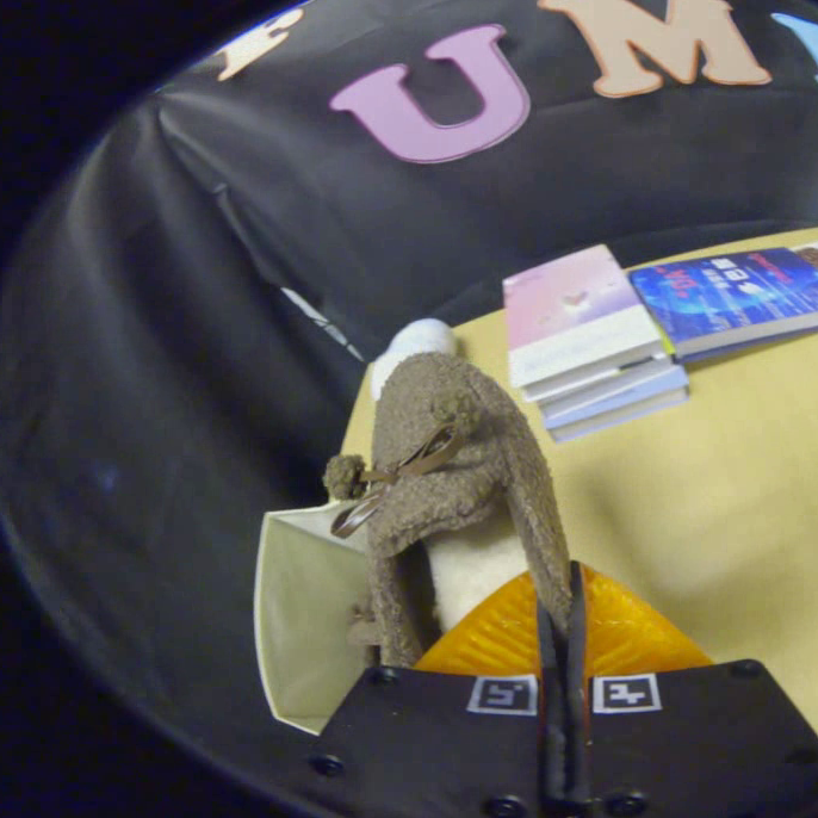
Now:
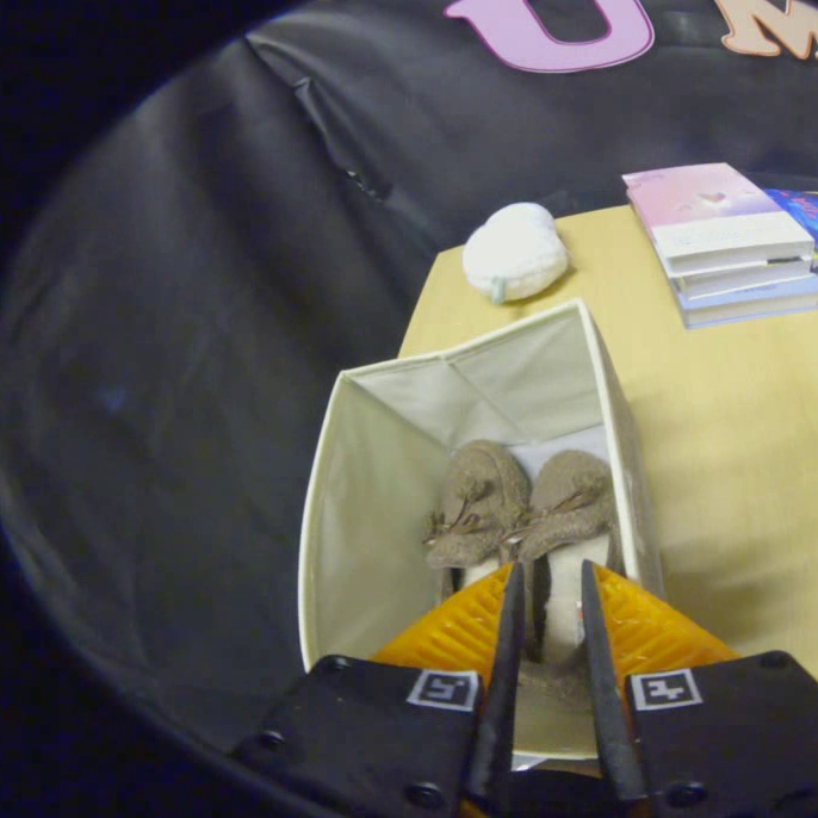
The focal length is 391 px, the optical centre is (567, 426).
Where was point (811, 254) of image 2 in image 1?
[665, 350]
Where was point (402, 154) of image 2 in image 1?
[322, 266]
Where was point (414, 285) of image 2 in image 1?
[350, 391]
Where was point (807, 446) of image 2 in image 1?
[664, 546]
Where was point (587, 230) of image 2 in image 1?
[484, 335]
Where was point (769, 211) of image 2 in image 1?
[625, 307]
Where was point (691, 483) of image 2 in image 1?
hidden
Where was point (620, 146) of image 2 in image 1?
[519, 231]
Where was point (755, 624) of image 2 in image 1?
hidden
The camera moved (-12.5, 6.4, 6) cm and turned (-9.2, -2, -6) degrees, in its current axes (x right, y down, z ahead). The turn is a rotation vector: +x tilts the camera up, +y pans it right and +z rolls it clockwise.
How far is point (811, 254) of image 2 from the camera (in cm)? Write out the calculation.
Match in image 1: (665, 350)
Lens distortion: too large to triangulate
Estimated depth ≈ 31.4 cm
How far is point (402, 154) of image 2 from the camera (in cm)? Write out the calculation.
Match in image 1: (322, 266)
Lens distortion: too large to triangulate
Estimated depth ≈ 51.2 cm
